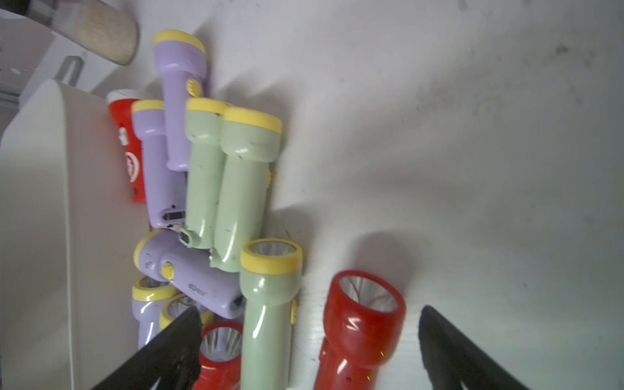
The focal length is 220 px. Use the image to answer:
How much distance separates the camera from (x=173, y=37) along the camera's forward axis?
19.9 cm

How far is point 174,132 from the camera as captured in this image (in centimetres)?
20.6

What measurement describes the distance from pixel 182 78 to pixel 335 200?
179 millimetres

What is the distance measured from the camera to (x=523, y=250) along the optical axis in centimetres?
11.9

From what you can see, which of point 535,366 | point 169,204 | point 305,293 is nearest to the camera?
point 535,366

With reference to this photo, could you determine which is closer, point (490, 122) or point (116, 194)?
point (490, 122)

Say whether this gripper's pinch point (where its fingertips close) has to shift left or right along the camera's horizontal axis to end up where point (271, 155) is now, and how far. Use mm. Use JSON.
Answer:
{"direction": "left", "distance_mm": 31}

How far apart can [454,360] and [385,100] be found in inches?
5.42

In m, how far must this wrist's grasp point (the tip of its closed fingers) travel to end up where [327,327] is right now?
0.039

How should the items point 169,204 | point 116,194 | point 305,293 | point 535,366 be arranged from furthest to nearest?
point 116,194 > point 169,204 > point 305,293 > point 535,366

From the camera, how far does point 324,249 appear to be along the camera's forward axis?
6.76 inches

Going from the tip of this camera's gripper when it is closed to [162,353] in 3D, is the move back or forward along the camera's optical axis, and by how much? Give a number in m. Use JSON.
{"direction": "back", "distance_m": 0.024}

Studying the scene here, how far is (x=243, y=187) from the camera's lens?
166 mm

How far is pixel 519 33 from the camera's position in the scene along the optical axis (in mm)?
121

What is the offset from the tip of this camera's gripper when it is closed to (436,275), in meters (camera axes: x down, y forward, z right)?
(-0.002, 0.042, 0.079)

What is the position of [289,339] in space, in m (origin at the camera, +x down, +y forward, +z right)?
(0.101, 0.162, -0.015)

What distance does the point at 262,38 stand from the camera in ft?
0.667

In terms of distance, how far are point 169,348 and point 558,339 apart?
18.1cm

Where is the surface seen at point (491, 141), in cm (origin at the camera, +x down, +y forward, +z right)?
(-2.8, 12.6, 10.5)

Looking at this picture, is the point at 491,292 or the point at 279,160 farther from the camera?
the point at 279,160

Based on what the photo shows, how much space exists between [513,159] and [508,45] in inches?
2.39

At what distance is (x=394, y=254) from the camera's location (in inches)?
5.85

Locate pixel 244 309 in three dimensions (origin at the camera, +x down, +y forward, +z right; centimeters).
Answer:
(9.2, 18.4, -5.5)

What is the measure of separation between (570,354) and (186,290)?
0.248m

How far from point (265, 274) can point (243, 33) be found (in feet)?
0.692

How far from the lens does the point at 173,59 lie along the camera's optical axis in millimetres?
201

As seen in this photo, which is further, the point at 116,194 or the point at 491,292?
the point at 116,194
